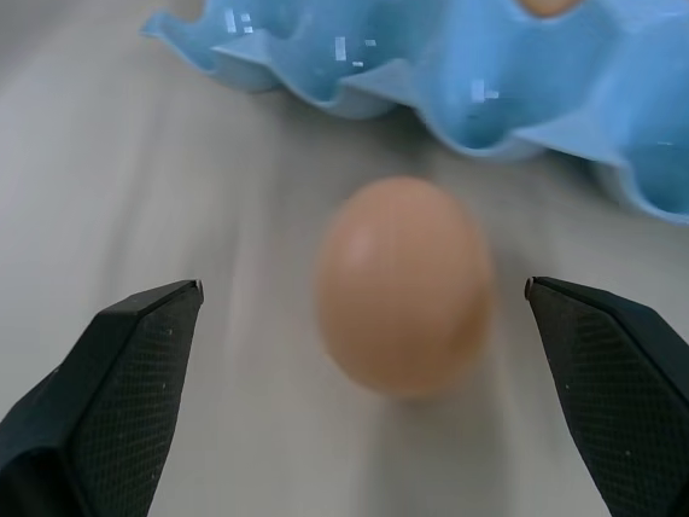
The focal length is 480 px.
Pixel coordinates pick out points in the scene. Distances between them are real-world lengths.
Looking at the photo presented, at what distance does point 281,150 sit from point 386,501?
0.112 m

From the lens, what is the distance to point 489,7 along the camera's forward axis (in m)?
0.128

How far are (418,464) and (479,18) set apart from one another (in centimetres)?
11.7

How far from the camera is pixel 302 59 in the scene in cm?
14.7

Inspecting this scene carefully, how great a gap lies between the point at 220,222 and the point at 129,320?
0.082 meters

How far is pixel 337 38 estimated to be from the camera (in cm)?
15.3

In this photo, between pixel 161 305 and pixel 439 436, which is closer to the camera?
pixel 161 305

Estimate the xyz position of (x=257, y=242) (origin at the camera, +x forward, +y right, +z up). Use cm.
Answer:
(14.4, -2.7, 0.5)

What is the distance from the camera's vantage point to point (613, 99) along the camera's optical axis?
0.401 feet

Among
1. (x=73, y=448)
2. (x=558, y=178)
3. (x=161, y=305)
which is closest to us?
(x=73, y=448)

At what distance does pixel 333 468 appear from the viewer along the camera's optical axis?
0.109 metres

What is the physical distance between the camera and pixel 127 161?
0.569 feet

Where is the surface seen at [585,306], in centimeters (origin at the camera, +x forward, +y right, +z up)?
(8.0, 4.1, -0.8)

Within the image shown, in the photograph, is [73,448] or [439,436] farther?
[439,436]

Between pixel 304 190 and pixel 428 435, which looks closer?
pixel 428 435

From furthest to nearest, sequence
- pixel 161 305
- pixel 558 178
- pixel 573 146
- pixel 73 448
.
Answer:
1. pixel 558 178
2. pixel 573 146
3. pixel 161 305
4. pixel 73 448

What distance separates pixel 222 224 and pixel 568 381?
4.25 inches

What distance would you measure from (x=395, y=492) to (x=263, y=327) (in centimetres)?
5.2

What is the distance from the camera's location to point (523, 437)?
0.340ft

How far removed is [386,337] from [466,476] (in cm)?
3.9

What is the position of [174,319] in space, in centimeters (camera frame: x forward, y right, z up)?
(8.7, -3.1, -1.1)

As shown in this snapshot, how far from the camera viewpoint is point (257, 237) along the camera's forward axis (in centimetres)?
14.5

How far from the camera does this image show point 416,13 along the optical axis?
0.135m
